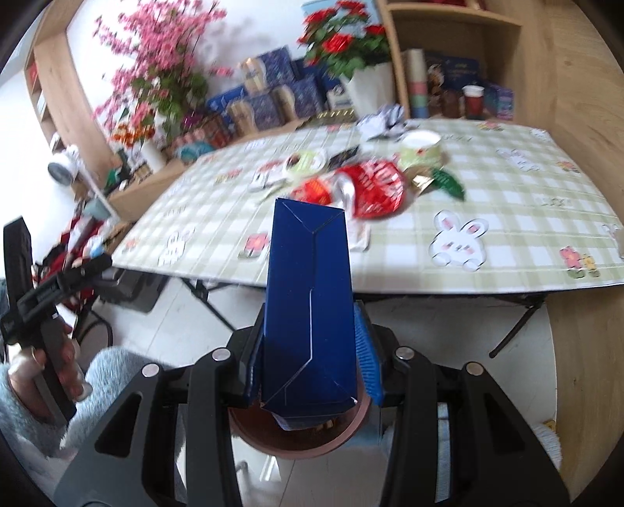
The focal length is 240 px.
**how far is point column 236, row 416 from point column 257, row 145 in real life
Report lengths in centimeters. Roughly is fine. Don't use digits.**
Seventy-one centimetres.

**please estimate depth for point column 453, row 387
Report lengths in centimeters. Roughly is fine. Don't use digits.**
Six centimetres.

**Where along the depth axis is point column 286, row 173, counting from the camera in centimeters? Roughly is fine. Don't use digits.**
Forty-three centimetres.

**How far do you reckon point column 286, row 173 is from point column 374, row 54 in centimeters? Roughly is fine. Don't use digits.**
Forty-six centimetres.

